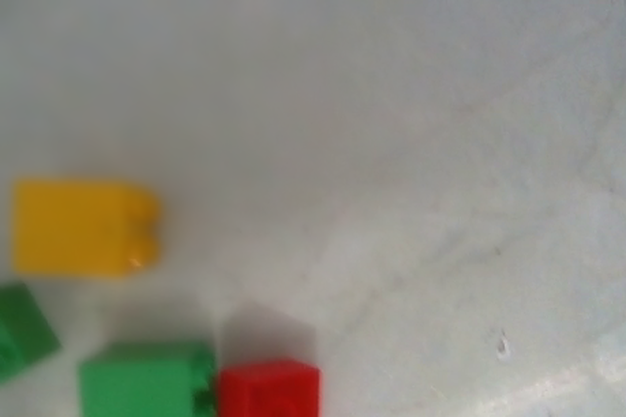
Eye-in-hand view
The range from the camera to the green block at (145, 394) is 17.9 cm.
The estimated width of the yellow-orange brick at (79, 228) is 3.2 cm.
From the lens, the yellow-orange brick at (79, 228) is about 17.6 cm away.
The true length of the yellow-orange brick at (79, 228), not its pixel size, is 4.9 cm.
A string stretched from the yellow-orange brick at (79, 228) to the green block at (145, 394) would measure 5.9 cm.
